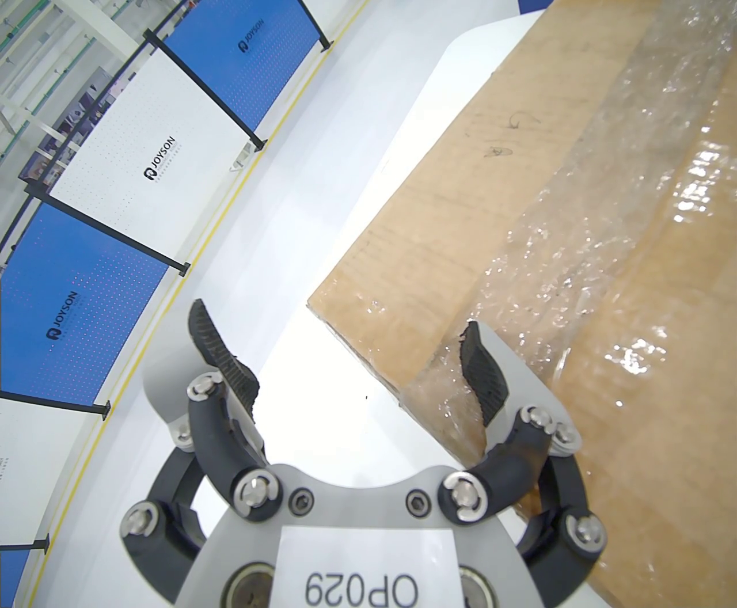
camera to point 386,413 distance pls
That's 29.3 cm.
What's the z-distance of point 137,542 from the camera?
It's 6.7 cm away.
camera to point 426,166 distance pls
That's 18.0 cm.
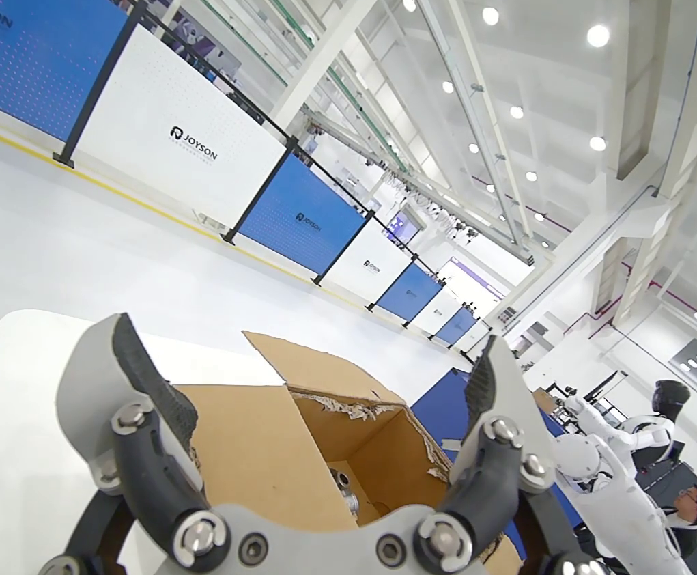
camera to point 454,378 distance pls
That's 129.6 cm.
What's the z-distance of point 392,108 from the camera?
It's 878.2 cm away.
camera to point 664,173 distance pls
That's 615.0 cm.
